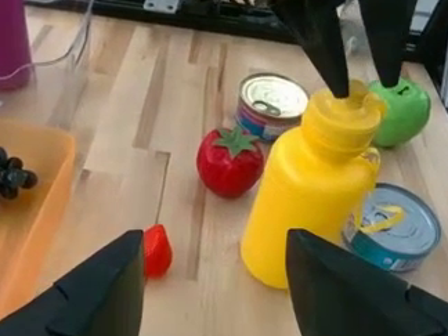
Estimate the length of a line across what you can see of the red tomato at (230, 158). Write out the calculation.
True size ≈ 6.8 cm
Edges: (230, 129), (230, 198)
Apparent size = 198 − 129 = 69 px
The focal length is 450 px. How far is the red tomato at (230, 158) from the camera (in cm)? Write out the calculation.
Distance from the camera = focal length × true size ÷ apparent size = 450 × 6.8 ÷ 69 = 44.3 cm
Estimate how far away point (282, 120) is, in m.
0.502
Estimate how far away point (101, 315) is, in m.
0.066
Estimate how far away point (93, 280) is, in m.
0.076
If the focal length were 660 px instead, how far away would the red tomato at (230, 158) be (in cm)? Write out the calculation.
Distance from the camera = focal length × true size ÷ apparent size = 660 × 6.8 ÷ 69 = 65.0 cm
